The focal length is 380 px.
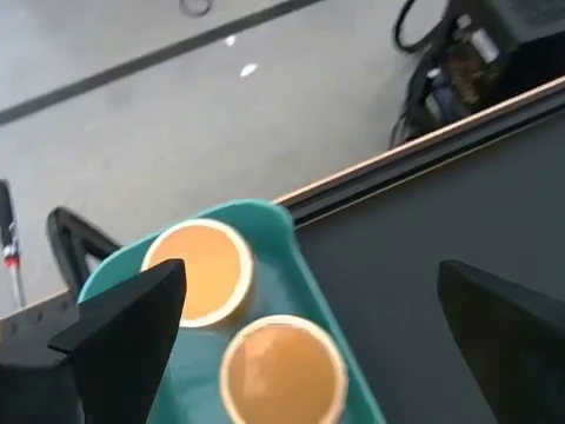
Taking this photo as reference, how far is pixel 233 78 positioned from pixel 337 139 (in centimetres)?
47.1

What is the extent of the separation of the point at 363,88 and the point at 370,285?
1.218m

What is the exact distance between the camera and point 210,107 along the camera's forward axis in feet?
4.600

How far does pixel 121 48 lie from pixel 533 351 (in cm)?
178.8

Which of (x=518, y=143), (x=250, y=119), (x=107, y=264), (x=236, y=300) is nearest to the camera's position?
(x=236, y=300)

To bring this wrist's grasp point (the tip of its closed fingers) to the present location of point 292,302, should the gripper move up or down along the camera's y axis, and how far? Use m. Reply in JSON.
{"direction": "down", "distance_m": 0.051}

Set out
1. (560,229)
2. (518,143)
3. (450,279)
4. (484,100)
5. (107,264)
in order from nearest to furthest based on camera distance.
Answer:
(450,279) < (107,264) < (560,229) < (518,143) < (484,100)

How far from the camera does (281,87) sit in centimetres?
141.4

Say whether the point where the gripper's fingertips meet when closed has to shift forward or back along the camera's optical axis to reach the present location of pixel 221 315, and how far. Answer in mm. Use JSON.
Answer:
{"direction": "forward", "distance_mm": 80}

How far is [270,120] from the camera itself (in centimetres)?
136.3

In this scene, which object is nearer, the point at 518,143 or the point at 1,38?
the point at 518,143

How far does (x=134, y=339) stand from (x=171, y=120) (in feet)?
4.637

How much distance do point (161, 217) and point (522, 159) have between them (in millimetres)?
1102

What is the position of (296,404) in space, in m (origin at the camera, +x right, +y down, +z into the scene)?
(0.006, 0.089, 0.175)

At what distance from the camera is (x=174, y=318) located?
0.317 ft

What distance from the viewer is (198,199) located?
126.7cm

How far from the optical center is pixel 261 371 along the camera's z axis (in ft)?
0.596

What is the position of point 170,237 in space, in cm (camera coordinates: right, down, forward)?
(-6.2, 1.4, 21.0)

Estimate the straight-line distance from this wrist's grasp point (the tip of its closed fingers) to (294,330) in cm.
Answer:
8.7

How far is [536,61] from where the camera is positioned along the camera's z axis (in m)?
0.777

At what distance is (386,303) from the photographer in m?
0.299

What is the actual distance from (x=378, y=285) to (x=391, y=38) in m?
1.417

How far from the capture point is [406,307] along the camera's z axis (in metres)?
0.296

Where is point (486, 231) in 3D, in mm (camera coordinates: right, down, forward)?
(168, 16, 316)

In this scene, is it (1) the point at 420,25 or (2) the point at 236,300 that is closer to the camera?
(2) the point at 236,300

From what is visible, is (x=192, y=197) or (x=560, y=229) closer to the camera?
(x=560, y=229)

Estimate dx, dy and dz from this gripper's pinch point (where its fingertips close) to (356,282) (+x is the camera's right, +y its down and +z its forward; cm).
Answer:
(5.0, 3.6, 19.6)
